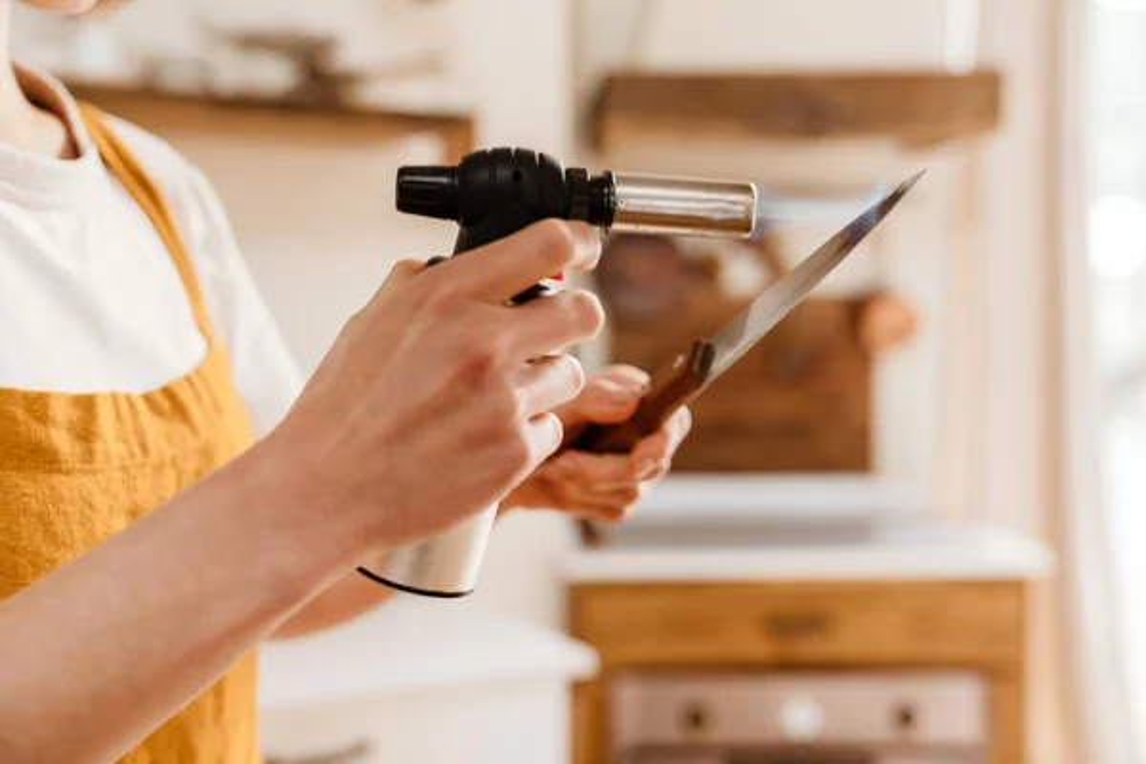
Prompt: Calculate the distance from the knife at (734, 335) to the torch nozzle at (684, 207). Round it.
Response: 11 centimetres

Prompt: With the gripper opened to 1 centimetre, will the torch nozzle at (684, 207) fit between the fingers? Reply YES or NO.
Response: NO

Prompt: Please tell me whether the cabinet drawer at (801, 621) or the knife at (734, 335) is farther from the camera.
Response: the cabinet drawer

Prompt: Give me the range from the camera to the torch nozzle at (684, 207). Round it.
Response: 77 centimetres

